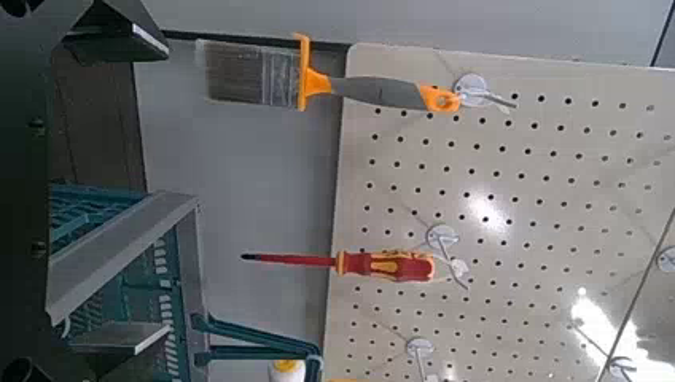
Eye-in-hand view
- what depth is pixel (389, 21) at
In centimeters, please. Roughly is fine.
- 38 centimeters.
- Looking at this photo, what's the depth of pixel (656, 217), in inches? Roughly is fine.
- 16 inches.
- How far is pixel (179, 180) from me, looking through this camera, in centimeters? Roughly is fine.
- 46 centimeters.
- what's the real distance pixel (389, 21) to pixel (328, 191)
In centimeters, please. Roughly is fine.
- 21 centimeters.
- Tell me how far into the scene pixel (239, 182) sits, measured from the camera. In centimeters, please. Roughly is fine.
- 46 centimeters.
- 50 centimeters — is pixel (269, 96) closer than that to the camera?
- Yes.
